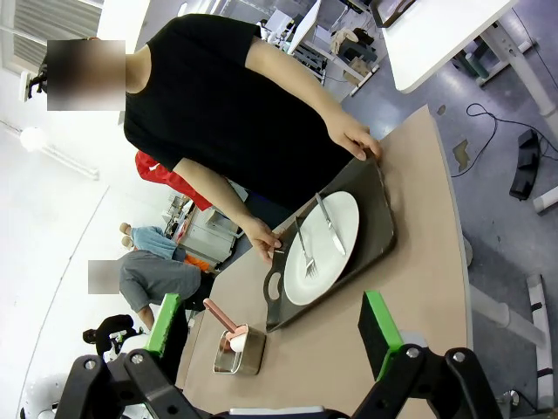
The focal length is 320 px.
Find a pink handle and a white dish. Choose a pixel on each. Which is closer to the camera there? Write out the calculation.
Pink handle: pixel (207, 303), depth ≈ 74.9 cm
White dish: pixel (302, 288), depth ≈ 64.8 cm
Comparison: 64.8 < 74.9
Closer to the camera: white dish
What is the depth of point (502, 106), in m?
1.33
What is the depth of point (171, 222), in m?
5.21
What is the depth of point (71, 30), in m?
3.15
